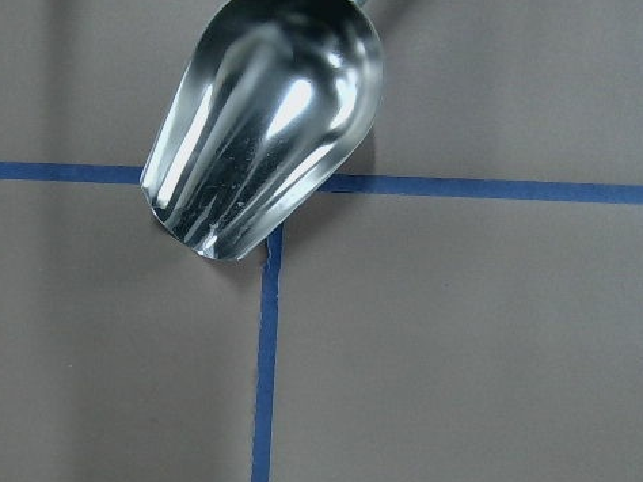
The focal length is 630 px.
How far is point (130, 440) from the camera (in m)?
0.356
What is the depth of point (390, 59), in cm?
34.2
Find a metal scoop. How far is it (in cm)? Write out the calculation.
Pixel: (266, 116)
Opposite edges: (190, 62), (363, 140)
Size in the image = sqrt((363 - 190)**2 + (140 - 62)**2) = 190 px
Real size ~ 9.6 cm
Depth = focal length * real size / size in the image = 630 * 9.6 / 190 = 31.8 cm
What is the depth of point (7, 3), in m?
0.363
